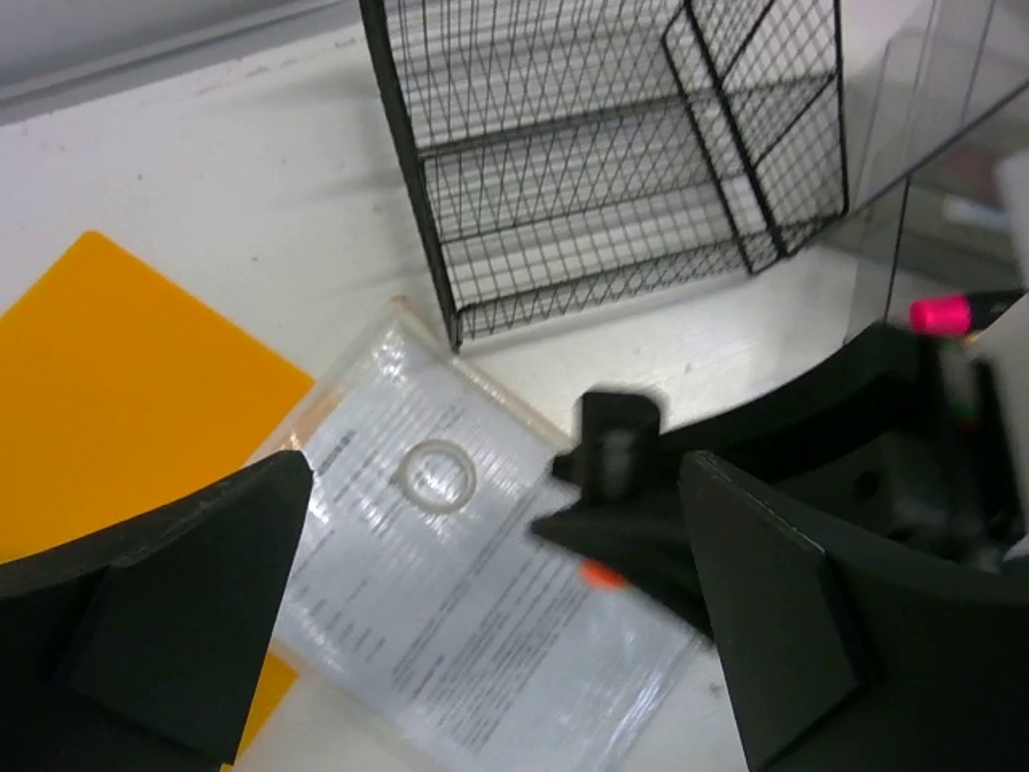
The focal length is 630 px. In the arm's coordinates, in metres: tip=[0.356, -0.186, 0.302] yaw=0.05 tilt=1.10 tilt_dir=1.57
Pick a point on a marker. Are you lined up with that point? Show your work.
Marker: pixel (955, 314)
Spot straight below the gripper: (475, 509)
Error right in the image ≈ 0.324 m
Error up in the image ≈ 0.126 m
Image right, in the arm's axes = (cos(yaw), sin(yaw)) = (cos(0.05), sin(0.05)) = (0.999, 0.050)
Image up, in the arm's axes = (-sin(yaw), cos(yaw)) = (-0.050, 0.999)
Move = error right × image right + error up × image up = 0.324 × (0.999, 0.050) + 0.126 × (-0.050, 0.999) = (0.317, 0.142) m
Target = tip + move = (0.356, -0.186) + (0.317, 0.142) = (0.673, -0.044) m
Length of the move = √(0.317² + 0.142²) = 0.347 m
Lined up (within 0.02 m)? 0.347 ≥ 0.02, so no
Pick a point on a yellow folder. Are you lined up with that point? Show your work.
Yellow folder: pixel (137, 398)
Spot straight below the gripper: (475, 509)
Error right in the image ≈ -0.236 m
Error up in the image ≈ 0.077 m
Image right, in the arm's axes = (cos(yaw), sin(yaw)) = (cos(0.05), sin(0.05)) = (0.999, 0.050)
Image up, in the arm's axes = (-sin(yaw), cos(yaw)) = (-0.050, 0.999)
Move = error right × image right + error up × image up = -0.236 × (0.999, 0.050) + 0.077 × (-0.050, 0.999) = (-0.240, 0.065) m
Target = tip + move = (0.356, -0.186) + (-0.240, 0.065) = (0.116, -0.121) m
Length of the move = √((-0.240)² + 0.065²) = 0.249 m
Lined up (within 0.02 m)? 0.249 ≥ 0.02, so no
